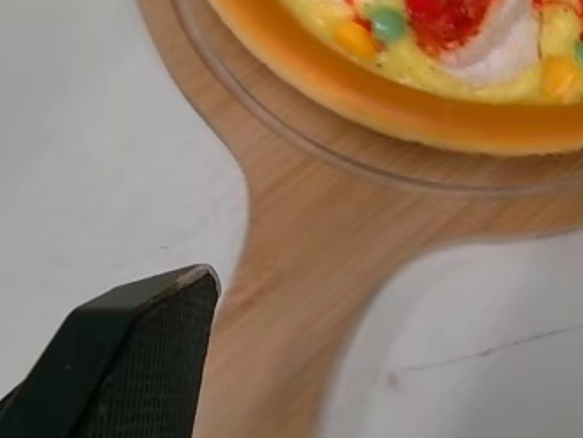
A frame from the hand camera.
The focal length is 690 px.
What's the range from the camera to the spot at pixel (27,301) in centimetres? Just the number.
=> 18
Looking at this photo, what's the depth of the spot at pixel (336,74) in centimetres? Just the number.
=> 16
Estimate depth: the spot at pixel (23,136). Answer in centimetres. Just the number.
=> 20
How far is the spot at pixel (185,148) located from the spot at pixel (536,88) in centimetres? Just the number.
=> 9
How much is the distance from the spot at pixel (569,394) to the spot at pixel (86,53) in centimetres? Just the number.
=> 16
